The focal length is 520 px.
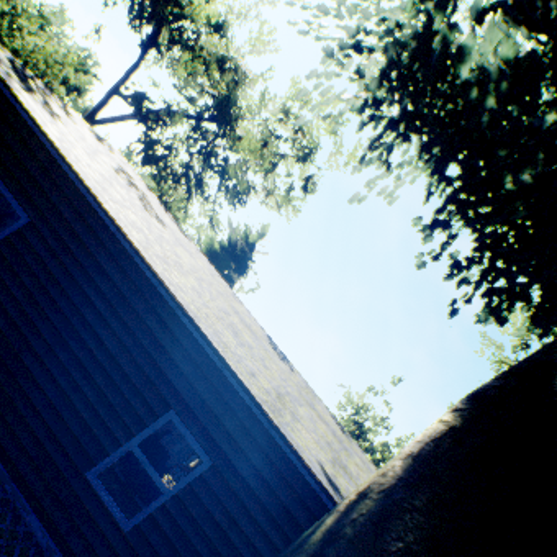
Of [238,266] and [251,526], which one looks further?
[238,266]

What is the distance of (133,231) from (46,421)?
316 centimetres

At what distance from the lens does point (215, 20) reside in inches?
1036

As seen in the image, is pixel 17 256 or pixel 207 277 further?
pixel 207 277

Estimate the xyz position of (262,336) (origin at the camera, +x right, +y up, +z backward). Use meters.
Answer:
(-0.43, -1.47, -12.51)

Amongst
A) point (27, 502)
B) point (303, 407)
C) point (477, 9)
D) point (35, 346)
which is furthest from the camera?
point (303, 407)

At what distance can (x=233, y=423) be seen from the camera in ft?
25.5

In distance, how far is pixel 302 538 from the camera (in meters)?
1.83

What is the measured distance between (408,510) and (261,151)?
1224 inches

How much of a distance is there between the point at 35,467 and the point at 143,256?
352 cm

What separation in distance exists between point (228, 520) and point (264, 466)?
3.10 feet

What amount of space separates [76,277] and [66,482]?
323 centimetres

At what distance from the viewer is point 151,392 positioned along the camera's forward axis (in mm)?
7790

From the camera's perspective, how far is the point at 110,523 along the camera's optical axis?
700cm

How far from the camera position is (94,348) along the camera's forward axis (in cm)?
794

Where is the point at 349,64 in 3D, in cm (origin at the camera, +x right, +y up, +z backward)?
(125, 387, -1060)

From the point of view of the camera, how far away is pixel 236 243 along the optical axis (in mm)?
35890

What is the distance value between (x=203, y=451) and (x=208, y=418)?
1.64 ft

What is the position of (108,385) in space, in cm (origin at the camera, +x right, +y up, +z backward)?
(-264, -168, -775)

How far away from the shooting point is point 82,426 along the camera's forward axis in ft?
24.5

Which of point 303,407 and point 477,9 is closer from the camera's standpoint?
point 477,9

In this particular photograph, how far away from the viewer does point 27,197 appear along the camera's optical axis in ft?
28.8

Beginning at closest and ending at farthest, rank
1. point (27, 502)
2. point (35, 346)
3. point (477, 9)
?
1. point (477, 9)
2. point (27, 502)
3. point (35, 346)
